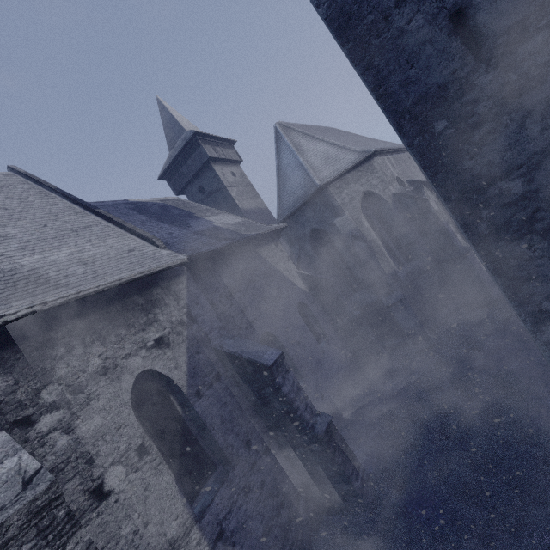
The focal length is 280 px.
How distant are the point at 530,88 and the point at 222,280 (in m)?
7.64

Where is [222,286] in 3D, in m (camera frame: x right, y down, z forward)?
(-1.63, 0.36, 8.50)

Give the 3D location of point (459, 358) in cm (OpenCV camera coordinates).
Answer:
(604, 275, 902)

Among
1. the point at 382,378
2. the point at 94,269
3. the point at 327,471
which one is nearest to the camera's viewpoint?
the point at 94,269

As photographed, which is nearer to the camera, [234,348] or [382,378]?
[234,348]

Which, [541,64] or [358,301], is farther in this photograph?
[358,301]

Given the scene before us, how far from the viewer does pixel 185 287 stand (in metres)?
7.02

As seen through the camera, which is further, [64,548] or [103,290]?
[103,290]

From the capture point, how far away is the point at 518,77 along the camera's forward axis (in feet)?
13.0

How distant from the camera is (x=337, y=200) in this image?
11359 millimetres

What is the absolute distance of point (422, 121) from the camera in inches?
181

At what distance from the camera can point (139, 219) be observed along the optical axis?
9.95 m

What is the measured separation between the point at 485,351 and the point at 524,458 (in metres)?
4.06

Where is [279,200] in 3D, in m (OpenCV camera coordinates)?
(0.23, -3.62, 13.38)

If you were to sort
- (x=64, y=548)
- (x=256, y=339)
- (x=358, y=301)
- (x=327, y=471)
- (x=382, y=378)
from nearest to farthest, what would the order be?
(x=64, y=548) → (x=327, y=471) → (x=256, y=339) → (x=382, y=378) → (x=358, y=301)

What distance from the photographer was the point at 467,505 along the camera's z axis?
482 cm

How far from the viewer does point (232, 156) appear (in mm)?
18812

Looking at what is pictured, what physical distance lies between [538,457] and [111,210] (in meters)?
13.4

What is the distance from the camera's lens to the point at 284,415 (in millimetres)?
6301

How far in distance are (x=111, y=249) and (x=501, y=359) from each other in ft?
36.0

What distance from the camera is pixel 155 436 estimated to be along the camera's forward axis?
17.3 ft

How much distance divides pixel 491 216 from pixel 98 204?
40.1 ft

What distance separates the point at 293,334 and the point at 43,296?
7.28 meters
